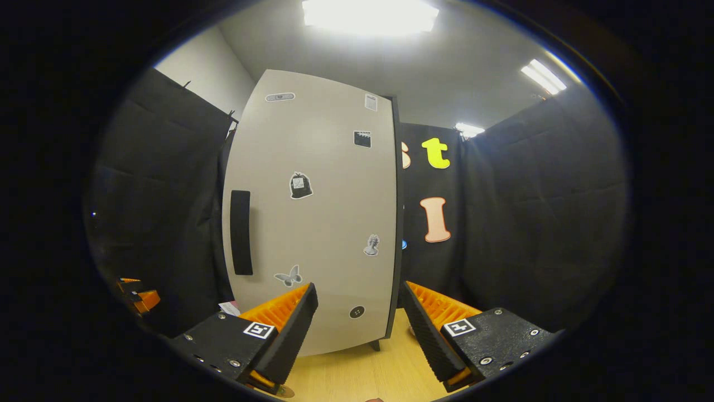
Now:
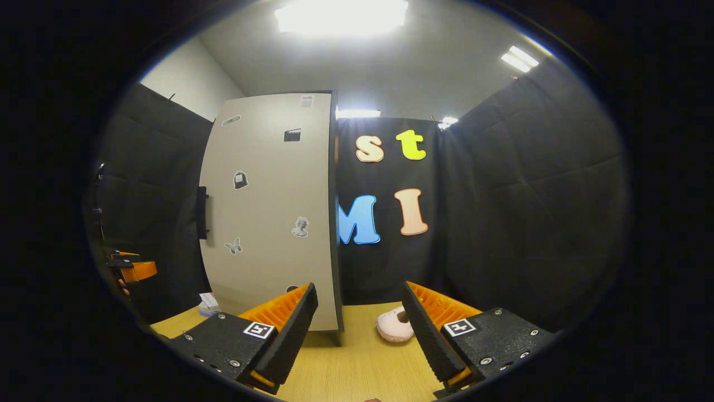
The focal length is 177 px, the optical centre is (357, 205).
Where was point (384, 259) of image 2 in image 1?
[408, 265]
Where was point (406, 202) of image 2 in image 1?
[431, 210]
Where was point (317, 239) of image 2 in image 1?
[384, 255]
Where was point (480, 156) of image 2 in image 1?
[503, 170]
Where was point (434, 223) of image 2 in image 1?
[456, 232]
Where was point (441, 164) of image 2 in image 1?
[463, 174]
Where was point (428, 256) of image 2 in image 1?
[448, 263]
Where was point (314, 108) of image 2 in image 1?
[378, 111]
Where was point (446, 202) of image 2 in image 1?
[467, 212]
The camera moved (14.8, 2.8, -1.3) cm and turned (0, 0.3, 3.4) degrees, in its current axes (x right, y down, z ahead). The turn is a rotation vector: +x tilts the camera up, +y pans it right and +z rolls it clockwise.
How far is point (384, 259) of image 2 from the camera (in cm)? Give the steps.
Same point in image 1: (408, 265)
Lens distortion: too large to triangulate
Depth by eye ≈ 91.4 cm
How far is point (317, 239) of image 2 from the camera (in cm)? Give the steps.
Same point in image 1: (384, 255)
Lens distortion: too large to triangulate
Depth by eye ≈ 37.1 cm
